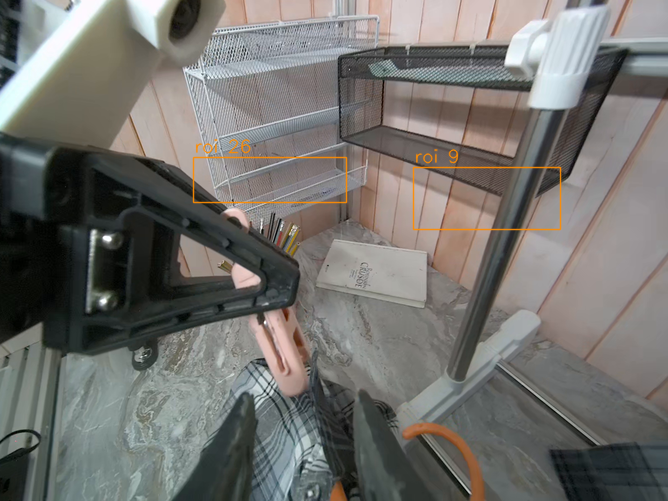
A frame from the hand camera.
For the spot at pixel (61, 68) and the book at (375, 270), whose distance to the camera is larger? book at (375, 270)
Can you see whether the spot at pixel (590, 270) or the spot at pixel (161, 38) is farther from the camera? spot at pixel (590, 270)
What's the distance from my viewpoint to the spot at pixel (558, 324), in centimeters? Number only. 51.1
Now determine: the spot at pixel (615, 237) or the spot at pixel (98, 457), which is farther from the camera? spot at pixel (615, 237)
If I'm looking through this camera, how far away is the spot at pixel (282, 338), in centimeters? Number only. 11.2
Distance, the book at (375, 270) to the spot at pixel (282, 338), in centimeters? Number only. 52.2
